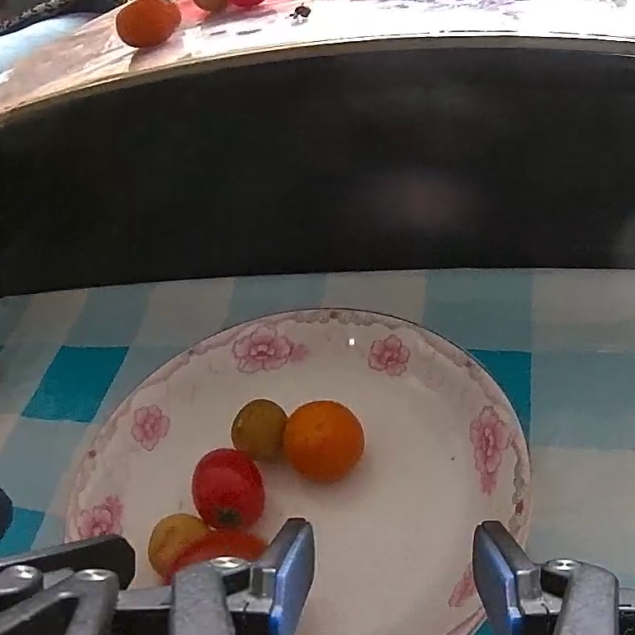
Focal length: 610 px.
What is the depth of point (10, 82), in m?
0.313
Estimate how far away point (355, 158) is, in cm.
27.4
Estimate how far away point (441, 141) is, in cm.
26.0
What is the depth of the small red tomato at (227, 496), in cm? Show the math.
Physical span ≈ 3.1 cm
Edges: (226, 448), (229, 528)
Span in the image = √((229 − 226)² + (528 − 448)²) = 80 px
Depth = focal length × physical span ÷ span in the image = 610 × 3.1 ÷ 80 = 23.6 cm
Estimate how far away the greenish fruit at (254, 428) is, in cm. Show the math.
Physical span ≈ 2.2 cm
Edges: (232, 425), (284, 433)
Span in the image = √((284 − 232)² + (433 − 425)²) = 53 px
Depth = focal length × physical span ÷ span in the image = 610 × 2.2 ÷ 53 = 25.3 cm
